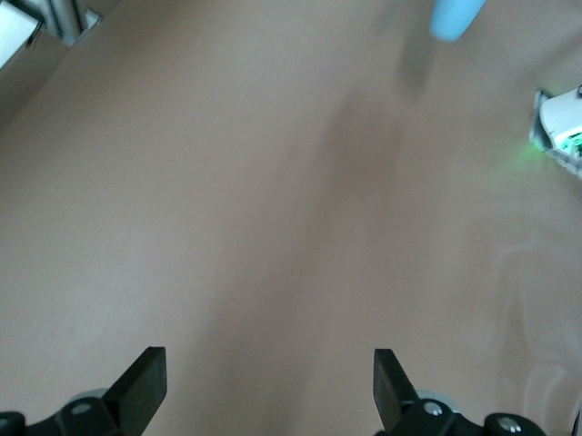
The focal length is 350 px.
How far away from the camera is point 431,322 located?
629 millimetres

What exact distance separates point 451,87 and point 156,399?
895 millimetres

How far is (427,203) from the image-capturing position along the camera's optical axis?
27.63 inches

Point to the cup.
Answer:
(455, 18)

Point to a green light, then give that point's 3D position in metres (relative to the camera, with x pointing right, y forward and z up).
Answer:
[559,127], at (0.657, 0.863, 0.234)

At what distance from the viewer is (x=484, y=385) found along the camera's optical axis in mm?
634

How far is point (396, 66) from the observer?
77.5 centimetres

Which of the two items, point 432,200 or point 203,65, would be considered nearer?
point 203,65

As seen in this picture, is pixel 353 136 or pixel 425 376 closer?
pixel 425 376

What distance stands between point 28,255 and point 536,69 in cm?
124.1

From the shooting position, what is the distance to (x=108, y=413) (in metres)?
0.108

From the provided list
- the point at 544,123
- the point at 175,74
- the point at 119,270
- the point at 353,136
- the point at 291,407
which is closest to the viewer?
the point at 119,270

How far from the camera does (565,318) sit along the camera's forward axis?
756 mm

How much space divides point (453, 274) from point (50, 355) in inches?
25.79

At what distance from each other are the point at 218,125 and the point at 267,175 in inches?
4.52

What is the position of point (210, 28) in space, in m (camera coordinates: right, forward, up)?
(-0.149, 0.625, 0.346)

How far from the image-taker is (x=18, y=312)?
42.0 centimetres

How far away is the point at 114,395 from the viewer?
0.115 metres

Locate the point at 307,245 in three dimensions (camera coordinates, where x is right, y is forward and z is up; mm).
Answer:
(23, 582, -39)
